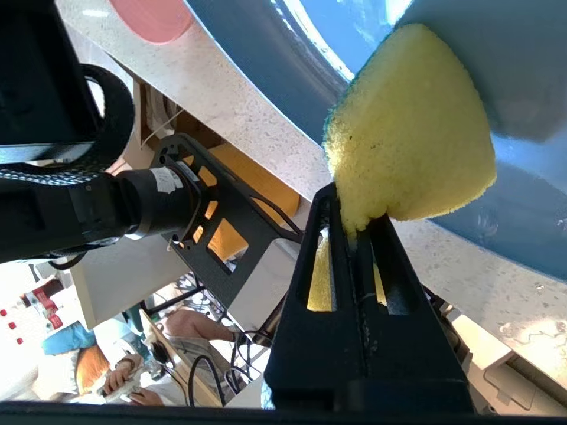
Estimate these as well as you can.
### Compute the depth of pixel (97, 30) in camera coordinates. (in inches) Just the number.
20.4

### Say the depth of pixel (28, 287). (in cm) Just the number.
143.5

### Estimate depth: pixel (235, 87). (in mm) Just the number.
376

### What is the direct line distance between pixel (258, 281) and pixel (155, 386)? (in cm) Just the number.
162.9

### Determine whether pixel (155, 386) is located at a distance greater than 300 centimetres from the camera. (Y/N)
N.

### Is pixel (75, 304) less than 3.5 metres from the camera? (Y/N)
Y.

